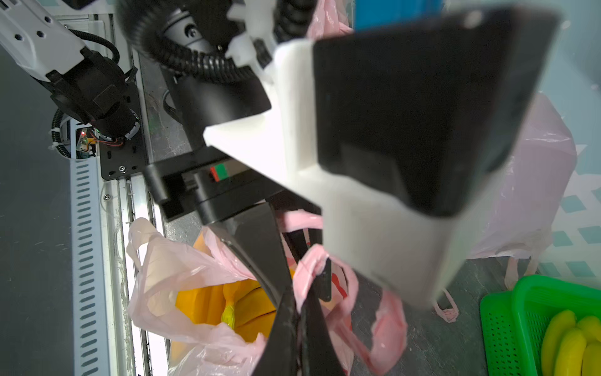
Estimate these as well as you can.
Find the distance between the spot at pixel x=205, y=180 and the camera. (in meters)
0.092 meters
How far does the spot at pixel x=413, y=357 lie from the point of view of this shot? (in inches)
14.2 inches
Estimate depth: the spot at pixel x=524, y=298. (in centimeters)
33.1 centimeters
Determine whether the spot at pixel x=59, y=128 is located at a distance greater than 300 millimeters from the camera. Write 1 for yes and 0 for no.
1
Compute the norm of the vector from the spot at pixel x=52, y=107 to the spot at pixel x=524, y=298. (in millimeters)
878 millimeters
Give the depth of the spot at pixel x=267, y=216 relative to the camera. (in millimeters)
105 millimeters
